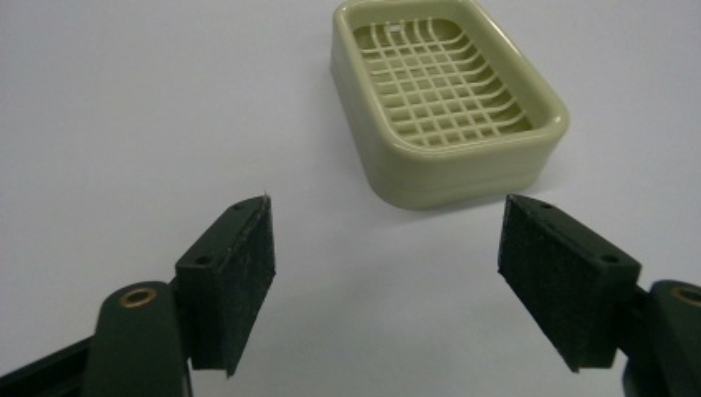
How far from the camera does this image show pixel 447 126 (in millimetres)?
171

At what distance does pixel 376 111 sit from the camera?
15.0 cm

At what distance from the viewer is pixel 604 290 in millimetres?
67

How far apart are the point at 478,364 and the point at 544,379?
22mm

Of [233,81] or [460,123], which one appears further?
[233,81]

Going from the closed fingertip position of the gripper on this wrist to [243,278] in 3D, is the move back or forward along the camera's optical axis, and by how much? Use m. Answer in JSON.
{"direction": "back", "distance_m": 0.036}

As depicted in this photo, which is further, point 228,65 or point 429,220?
point 228,65

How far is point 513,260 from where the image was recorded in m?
0.095

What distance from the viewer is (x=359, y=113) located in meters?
0.166

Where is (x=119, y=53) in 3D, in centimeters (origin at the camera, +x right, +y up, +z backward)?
(-14.3, 9.0, -22.0)

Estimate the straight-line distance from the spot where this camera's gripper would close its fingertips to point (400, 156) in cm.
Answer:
3.9

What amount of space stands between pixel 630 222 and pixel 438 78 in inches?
4.37

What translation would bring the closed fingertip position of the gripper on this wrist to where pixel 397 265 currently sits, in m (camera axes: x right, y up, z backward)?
(0.009, -0.020, -0.032)

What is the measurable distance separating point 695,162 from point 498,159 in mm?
113

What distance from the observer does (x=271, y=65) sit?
0.215 meters

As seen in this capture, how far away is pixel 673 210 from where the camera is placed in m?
0.160

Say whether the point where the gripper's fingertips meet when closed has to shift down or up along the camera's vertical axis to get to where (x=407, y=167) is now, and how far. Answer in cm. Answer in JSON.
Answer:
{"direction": "up", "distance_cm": 2.0}

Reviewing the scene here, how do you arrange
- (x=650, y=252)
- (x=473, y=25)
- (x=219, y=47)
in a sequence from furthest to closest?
(x=219, y=47) > (x=473, y=25) > (x=650, y=252)

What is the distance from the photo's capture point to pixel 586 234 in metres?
0.077

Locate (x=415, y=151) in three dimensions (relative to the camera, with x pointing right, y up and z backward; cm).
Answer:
(2.5, 1.8, -14.0)

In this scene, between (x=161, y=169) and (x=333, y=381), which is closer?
(x=333, y=381)

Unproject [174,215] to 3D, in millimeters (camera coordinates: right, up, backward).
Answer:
(-77, -7, -157)

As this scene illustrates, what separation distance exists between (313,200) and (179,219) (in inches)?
2.31

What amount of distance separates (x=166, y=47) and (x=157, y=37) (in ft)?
0.044

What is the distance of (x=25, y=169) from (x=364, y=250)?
16.6 cm

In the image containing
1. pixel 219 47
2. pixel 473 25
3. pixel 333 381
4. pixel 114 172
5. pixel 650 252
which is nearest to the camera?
pixel 333 381

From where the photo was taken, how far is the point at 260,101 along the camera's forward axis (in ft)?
0.649
